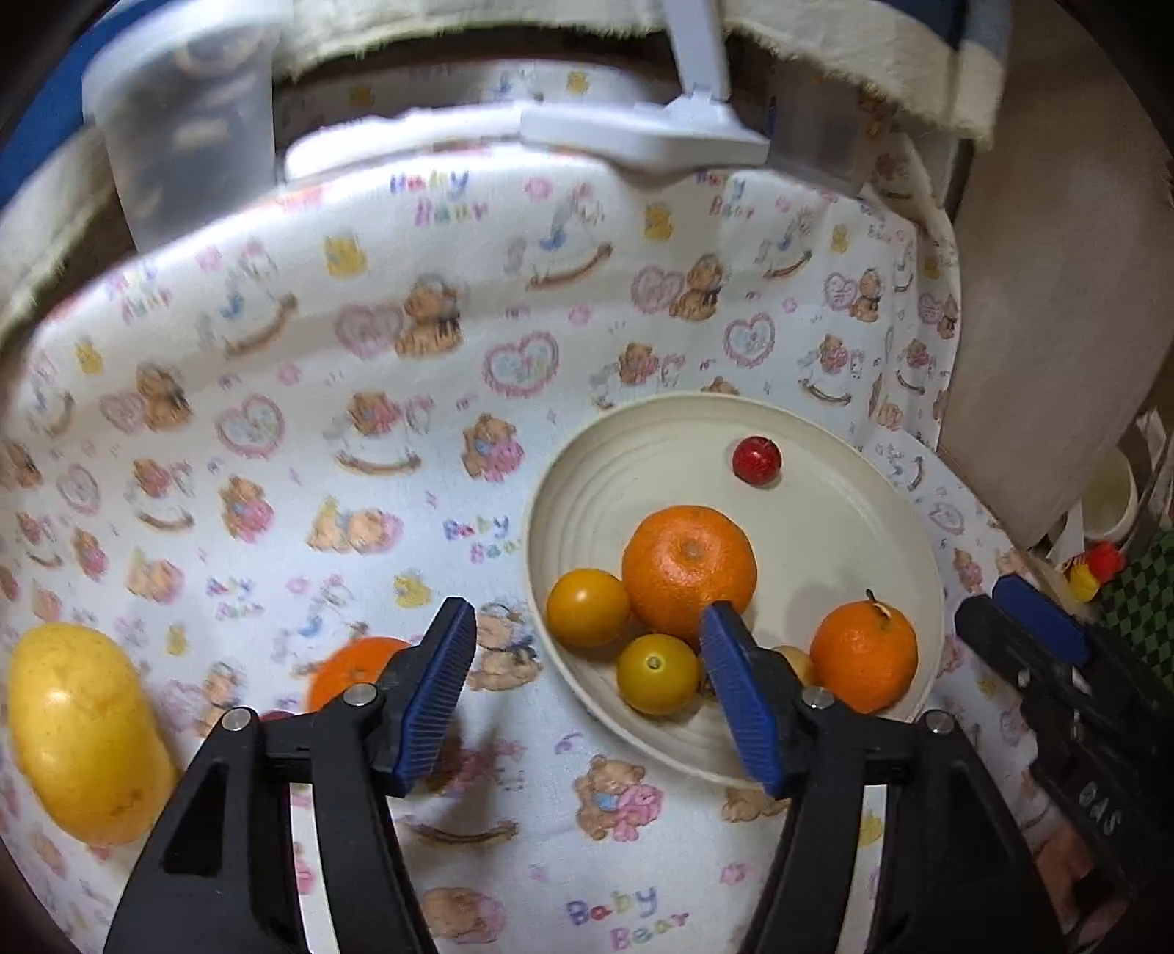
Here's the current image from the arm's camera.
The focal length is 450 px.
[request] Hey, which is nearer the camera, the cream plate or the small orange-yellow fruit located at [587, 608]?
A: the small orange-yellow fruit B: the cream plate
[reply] A
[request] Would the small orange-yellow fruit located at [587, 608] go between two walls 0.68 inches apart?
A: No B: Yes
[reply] A
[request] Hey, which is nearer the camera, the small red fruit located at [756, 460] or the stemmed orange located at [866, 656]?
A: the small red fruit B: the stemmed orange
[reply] B
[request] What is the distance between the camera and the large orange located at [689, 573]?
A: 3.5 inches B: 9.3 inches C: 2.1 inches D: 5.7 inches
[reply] D
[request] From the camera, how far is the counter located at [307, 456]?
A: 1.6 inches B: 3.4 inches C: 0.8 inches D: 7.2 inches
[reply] D
